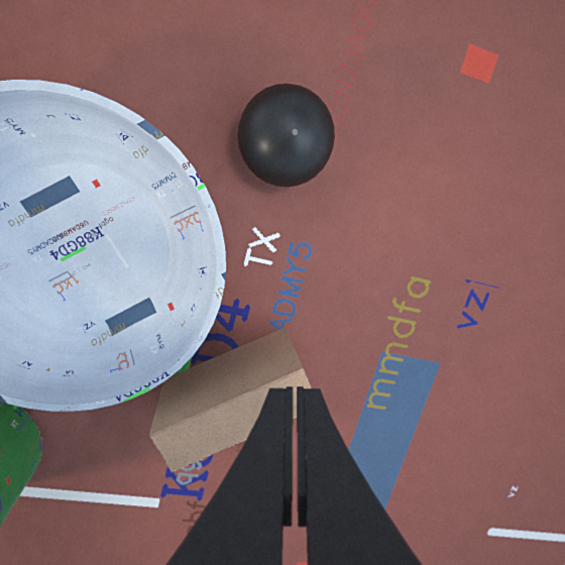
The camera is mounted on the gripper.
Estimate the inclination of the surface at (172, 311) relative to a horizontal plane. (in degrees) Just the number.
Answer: 39
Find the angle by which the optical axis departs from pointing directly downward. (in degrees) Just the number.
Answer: 18
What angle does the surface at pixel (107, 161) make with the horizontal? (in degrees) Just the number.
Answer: 33
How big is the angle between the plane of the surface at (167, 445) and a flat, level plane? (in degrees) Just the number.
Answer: 0
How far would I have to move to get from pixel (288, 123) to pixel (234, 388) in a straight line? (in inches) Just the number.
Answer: 5
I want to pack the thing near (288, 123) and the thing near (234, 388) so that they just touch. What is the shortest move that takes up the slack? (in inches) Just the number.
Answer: 3
